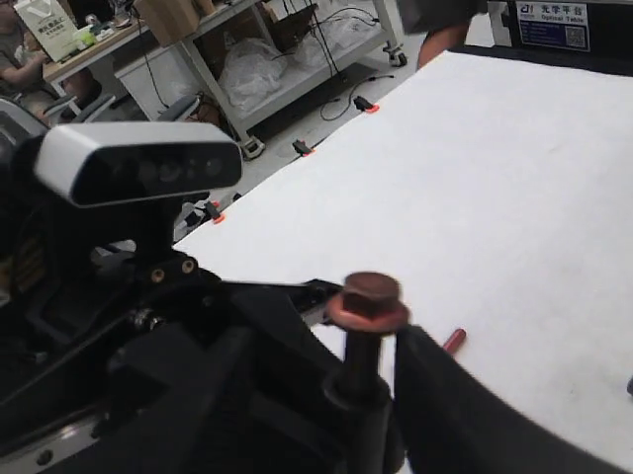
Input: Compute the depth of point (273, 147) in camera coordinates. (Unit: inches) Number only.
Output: 91.2
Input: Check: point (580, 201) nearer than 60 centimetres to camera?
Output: yes
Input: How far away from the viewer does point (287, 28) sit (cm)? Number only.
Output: 260.3
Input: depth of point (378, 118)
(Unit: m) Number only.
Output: 0.727
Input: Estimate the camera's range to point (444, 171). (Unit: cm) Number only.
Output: 57.2
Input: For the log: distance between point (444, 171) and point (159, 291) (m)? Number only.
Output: 0.454
